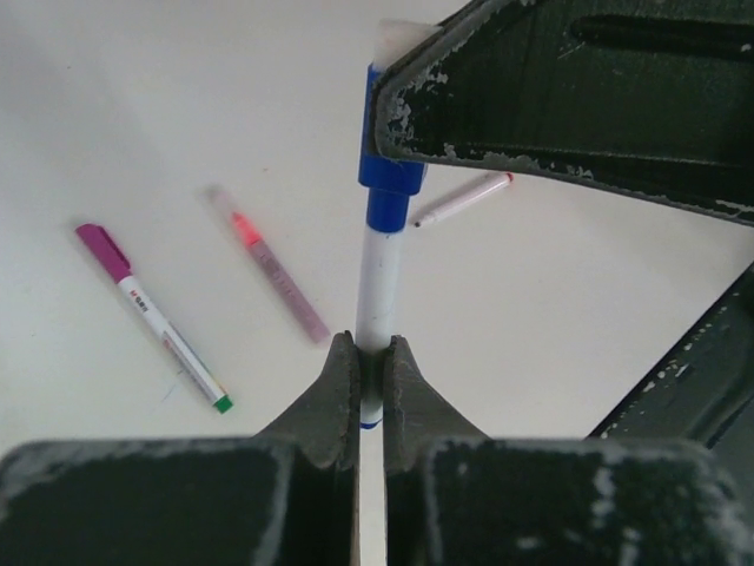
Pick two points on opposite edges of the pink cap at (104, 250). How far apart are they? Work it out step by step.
Real size ≈ 4.0 cm
Edges: (85, 224), (124, 276)
Size in the image = √((124 − 85)² + (276 − 224)²) = 65 px
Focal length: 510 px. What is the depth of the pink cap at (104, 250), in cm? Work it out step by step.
Distance = focal length × real size ÷ size in the image = 510 × 4.0 ÷ 65 = 31.4 cm
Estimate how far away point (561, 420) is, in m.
0.34
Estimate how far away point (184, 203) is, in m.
0.33
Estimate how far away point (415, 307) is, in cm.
34.2
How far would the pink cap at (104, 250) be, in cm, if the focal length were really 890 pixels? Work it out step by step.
Distance = focal length × real size ÷ size in the image = 890 × 4.0 ÷ 65 = 54.8 cm
